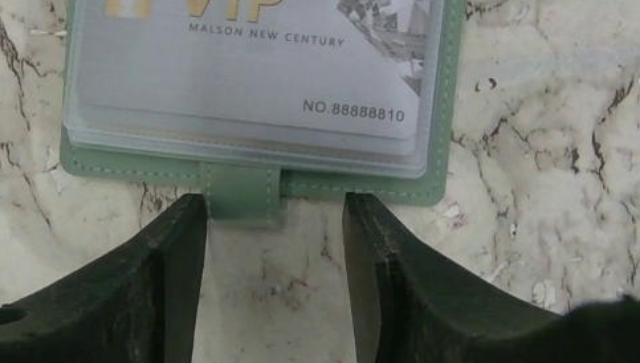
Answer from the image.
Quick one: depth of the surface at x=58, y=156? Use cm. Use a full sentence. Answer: The surface at x=58, y=156 has a depth from the camera of 15.9 centimetres.
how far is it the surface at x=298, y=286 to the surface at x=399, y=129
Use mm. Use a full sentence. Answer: The estimated distance from the surface at x=399, y=129 to the surface at x=298, y=286 is 54 millimetres.
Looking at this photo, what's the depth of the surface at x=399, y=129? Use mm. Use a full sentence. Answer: The camera sees the surface at x=399, y=129 at a depth of 146 millimetres.
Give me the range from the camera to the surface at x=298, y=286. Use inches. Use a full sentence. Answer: The estimated depth of the surface at x=298, y=286 from the camera is 6.5 inches.
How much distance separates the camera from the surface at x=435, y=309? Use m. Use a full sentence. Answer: The distance from the camera to the surface at x=435, y=309 is 0.075 metres.
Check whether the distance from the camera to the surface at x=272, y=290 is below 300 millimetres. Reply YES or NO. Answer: YES.
